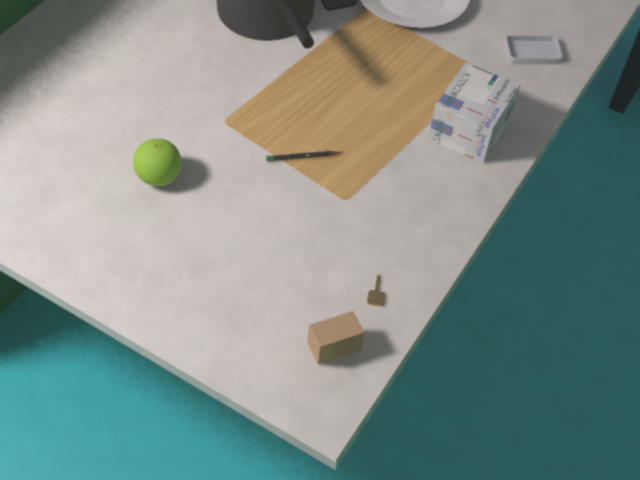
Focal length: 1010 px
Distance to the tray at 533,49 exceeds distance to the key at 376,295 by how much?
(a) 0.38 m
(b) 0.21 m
a
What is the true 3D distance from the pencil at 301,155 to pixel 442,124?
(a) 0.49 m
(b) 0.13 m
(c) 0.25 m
c
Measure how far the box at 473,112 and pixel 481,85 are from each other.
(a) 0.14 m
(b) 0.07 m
b
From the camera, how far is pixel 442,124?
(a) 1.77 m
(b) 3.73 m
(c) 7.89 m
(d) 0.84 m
a
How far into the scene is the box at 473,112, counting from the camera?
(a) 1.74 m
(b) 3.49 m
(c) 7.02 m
a
